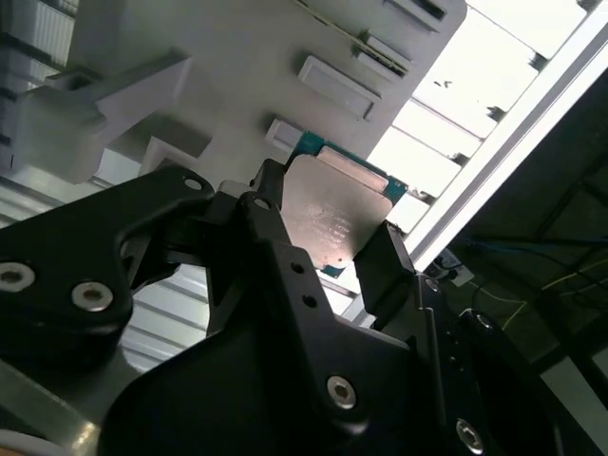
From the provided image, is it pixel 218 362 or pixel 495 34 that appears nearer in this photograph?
pixel 218 362

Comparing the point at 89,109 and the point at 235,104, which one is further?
the point at 235,104

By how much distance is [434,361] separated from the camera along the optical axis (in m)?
0.081

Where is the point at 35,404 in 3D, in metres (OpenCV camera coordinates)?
(-0.037, 0.025, 0.052)

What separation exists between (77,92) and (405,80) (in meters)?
0.196

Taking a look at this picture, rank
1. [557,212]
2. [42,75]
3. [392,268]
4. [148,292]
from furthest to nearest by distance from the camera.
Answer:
[557,212] > [148,292] > [42,75] > [392,268]

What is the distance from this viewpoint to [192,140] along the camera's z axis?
0.883ft

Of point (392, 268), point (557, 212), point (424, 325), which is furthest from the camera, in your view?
point (557, 212)

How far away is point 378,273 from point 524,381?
5.8cm

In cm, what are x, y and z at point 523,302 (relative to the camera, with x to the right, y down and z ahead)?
(84.4, 29.2, 142.2)

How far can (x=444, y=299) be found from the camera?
11.2cm

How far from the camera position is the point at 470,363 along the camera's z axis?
8.7cm

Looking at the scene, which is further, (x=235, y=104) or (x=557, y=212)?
(x=557, y=212)

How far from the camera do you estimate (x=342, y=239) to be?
5.93 inches

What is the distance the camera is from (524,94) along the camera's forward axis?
263 millimetres

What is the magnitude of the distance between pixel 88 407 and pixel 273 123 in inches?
9.04

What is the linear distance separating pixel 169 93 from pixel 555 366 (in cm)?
189.7

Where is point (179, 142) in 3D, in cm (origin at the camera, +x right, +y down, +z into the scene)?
(-8.4, -5.8, 25.6)

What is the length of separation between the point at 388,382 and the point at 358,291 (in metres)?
0.290

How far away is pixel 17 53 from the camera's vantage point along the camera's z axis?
0.261m

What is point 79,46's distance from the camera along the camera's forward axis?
9.94 inches

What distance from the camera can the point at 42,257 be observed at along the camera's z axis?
2.45 inches

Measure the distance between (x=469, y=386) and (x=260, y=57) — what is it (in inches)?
9.27
